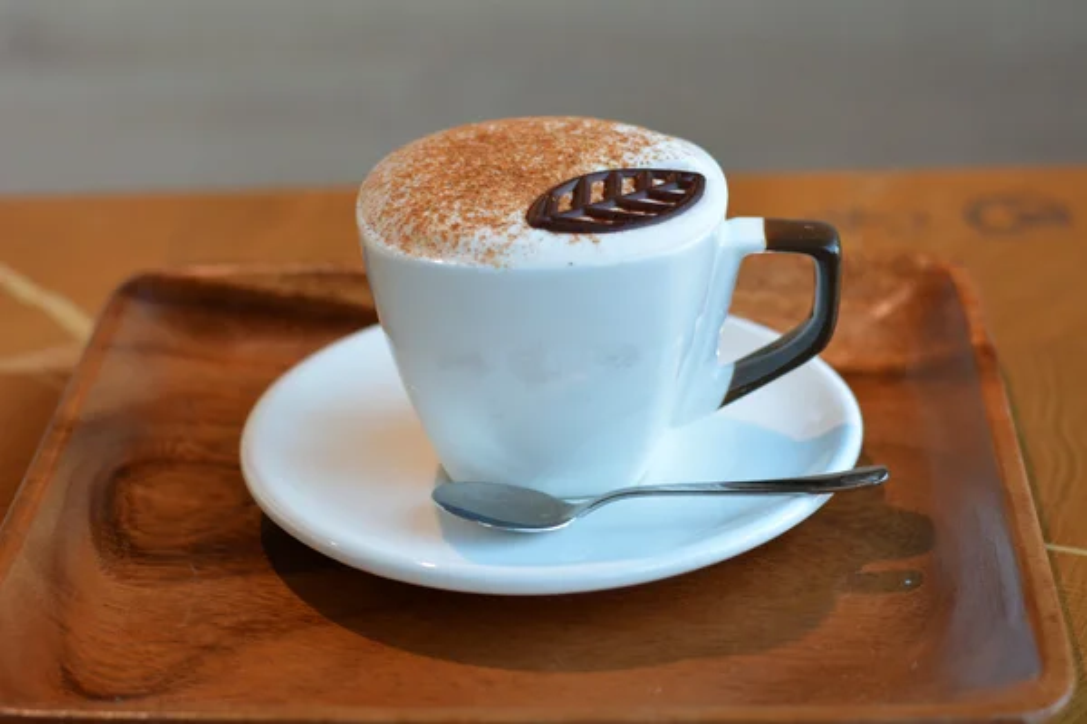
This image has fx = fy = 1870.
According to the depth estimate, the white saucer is 47.5 cm from the camera.
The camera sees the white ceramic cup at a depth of 43.3 cm.
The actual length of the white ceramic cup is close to 10.5 cm.
